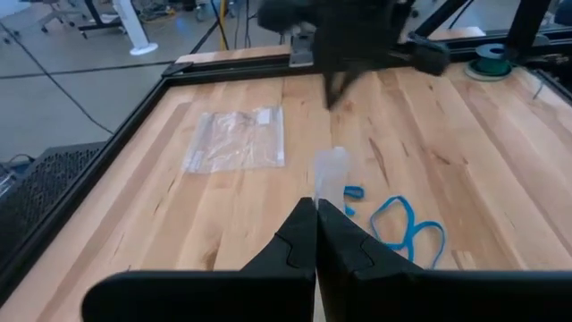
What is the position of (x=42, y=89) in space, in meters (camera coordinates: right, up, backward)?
(-2.256, 0.677, -2.626)

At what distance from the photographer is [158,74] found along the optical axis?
2.54 meters

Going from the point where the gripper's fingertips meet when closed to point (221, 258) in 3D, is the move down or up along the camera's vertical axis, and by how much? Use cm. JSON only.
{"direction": "down", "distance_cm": 8.6}

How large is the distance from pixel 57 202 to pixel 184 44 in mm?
3056

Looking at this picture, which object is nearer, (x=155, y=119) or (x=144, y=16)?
(x=155, y=119)

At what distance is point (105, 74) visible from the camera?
270.6 cm

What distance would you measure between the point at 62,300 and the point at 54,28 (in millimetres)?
5606

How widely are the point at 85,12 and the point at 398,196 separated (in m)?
4.80

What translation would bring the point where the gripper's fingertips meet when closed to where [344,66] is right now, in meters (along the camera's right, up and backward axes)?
(0.045, 0.114, -0.173)

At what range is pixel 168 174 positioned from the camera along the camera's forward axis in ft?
1.43

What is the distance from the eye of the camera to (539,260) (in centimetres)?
27.3

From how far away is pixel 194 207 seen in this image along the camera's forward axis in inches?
14.94

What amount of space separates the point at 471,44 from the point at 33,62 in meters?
4.27

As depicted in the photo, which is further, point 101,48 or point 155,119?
point 101,48

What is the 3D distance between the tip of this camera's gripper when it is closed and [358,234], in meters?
0.04

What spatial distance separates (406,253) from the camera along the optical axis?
0.29 m

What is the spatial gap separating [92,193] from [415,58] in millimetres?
462

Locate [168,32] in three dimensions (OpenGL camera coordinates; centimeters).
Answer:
(-143.8, 157.2, -344.8)

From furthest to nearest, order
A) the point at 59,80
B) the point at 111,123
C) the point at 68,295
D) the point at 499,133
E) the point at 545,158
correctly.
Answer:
the point at 59,80 → the point at 111,123 → the point at 499,133 → the point at 545,158 → the point at 68,295

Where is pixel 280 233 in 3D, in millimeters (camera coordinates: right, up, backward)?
(-2, -18, -75)

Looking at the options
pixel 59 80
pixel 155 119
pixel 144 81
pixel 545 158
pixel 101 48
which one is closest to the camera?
pixel 545 158

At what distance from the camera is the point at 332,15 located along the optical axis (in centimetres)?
24.3

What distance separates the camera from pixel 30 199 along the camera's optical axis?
658 mm

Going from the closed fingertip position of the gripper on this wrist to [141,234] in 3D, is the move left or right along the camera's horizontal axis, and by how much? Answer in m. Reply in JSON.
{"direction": "left", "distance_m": 0.193}

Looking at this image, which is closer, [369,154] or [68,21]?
[369,154]

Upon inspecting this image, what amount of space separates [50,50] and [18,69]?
23.57 inches

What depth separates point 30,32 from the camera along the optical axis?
4163 mm
